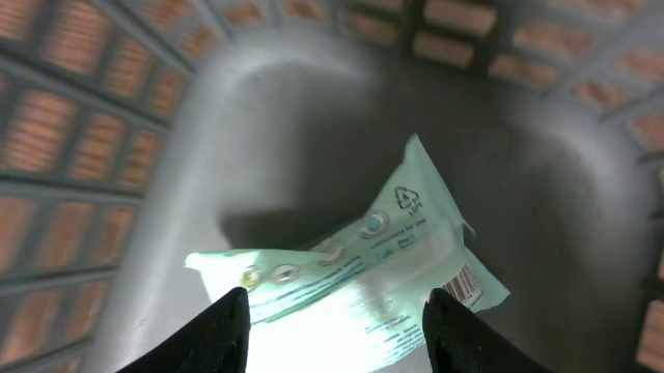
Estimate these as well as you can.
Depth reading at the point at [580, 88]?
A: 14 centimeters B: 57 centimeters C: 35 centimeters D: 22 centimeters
A: 14 centimeters
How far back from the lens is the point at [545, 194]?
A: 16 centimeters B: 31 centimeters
A: 16 centimeters
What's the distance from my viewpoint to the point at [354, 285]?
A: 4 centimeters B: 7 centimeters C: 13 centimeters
C: 13 centimeters
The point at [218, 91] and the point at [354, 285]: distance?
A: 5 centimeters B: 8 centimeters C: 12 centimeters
C: 12 centimeters
